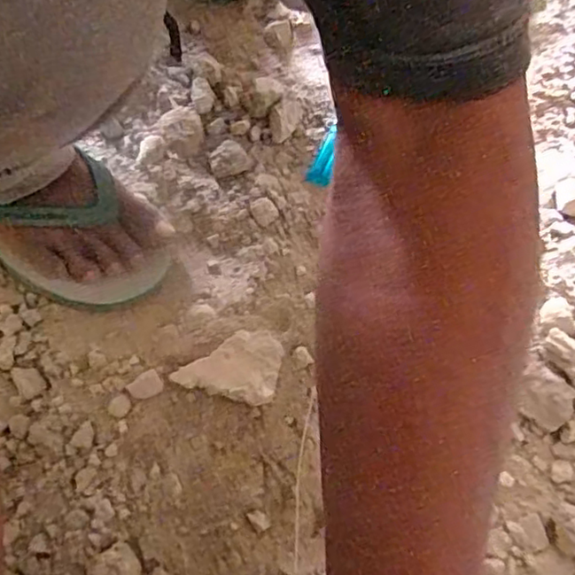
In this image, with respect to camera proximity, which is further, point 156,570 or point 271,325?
point 271,325

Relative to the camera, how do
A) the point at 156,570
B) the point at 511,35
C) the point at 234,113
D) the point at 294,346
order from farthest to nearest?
the point at 234,113 → the point at 294,346 → the point at 156,570 → the point at 511,35

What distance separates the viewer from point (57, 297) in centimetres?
51.2

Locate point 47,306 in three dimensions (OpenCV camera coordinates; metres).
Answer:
(-0.191, 0.015, 0.509)

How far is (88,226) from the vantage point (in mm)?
519

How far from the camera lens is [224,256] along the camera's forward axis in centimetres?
54.7

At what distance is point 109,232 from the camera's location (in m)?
0.522

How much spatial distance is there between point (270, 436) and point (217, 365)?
66 millimetres

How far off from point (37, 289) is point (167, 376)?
0.131 meters

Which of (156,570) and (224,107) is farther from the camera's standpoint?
(224,107)

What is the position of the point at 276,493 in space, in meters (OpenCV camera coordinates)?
(-0.008, 0.147, 0.467)

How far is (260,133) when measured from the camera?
59.8 centimetres

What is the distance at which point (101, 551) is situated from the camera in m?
0.440

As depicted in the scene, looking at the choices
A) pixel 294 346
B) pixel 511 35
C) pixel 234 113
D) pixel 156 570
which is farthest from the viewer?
pixel 234 113

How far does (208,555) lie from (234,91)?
1.347ft

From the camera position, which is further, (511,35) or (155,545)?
(155,545)

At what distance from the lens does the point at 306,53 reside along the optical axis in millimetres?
658

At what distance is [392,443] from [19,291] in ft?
1.258

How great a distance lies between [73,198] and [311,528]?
0.314 metres

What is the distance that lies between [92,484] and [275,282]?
0.668 feet

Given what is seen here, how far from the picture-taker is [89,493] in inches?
18.02

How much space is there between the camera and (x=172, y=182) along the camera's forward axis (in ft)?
1.864

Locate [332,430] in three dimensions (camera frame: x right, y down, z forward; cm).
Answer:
(1.7, 5.5, 25.0)
